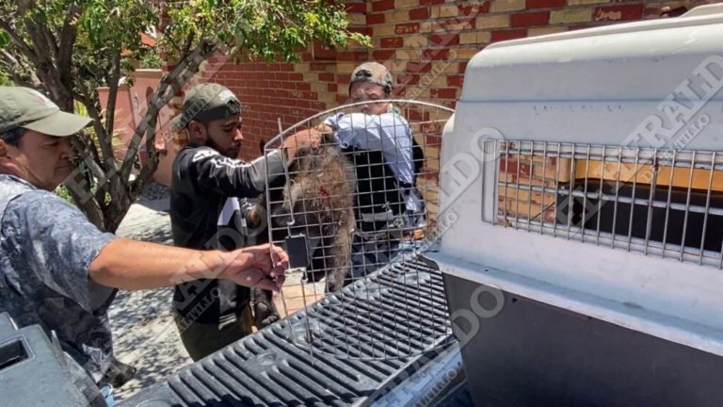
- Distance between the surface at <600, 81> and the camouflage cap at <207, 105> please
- 1.56 m
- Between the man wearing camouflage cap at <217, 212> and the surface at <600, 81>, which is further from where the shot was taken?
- Farther: the man wearing camouflage cap at <217, 212>
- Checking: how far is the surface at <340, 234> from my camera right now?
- I'd estimate 2.06 m.
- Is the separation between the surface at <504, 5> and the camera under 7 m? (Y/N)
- Y
